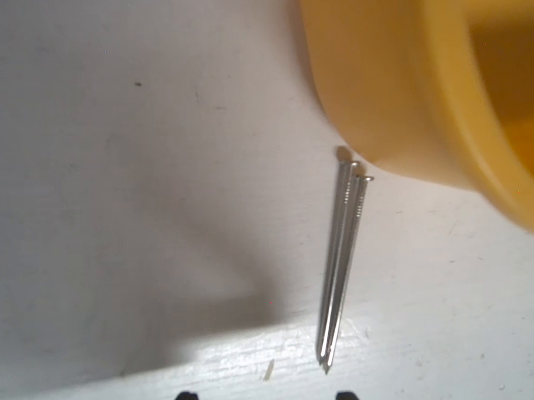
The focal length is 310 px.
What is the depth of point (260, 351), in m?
0.12
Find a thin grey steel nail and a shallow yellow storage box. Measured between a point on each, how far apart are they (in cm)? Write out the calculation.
Thin grey steel nail: at (347, 165), depth ≈ 11.1 cm
Shallow yellow storage box: at (437, 40), depth ≈ 4.0 cm
Offset across the image ≈ 0.6 cm
Depth offset = 11.1 − 4.0 = 7.1 cm
Total distance = √(offset across the image² + depth offset²) = √(0.6² + 7.1²) = 7.1 cm
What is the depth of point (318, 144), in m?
0.11
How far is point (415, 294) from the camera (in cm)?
13.1
